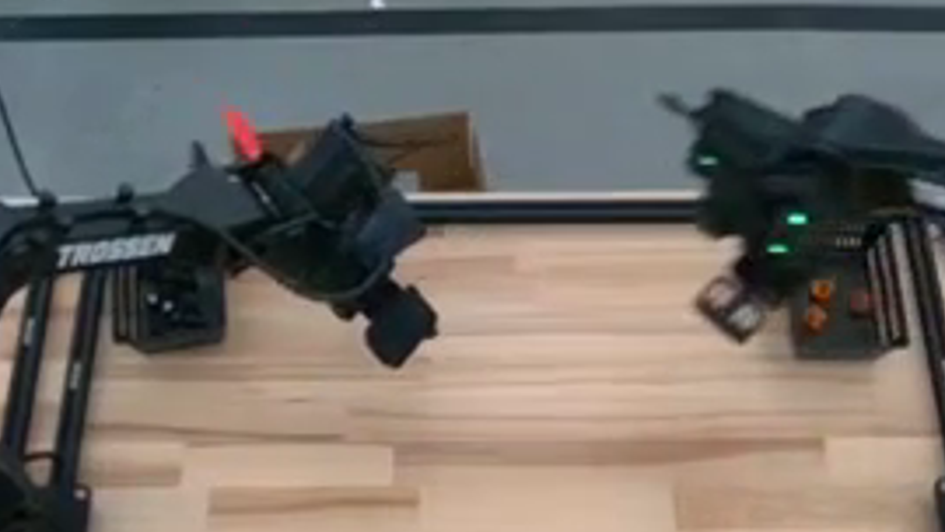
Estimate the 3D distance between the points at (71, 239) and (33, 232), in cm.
2.4
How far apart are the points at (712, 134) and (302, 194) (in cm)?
32.4
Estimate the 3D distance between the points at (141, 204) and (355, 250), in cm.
19.8
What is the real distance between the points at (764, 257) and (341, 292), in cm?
36.2
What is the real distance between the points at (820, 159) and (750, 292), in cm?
17.7
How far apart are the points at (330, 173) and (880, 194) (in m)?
0.414
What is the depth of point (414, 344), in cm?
93.9
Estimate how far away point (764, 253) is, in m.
0.943
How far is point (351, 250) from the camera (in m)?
0.939
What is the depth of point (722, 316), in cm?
93.5
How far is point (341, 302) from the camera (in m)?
0.967
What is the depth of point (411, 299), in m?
0.938
